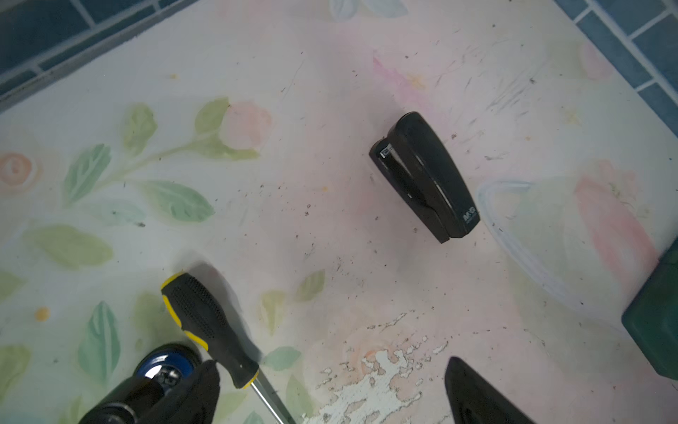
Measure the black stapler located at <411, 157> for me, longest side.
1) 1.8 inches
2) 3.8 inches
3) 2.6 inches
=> 2
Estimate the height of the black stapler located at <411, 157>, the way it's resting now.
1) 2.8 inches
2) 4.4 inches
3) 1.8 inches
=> 3
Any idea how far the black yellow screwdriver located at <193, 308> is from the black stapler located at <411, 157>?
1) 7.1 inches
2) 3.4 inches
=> 1
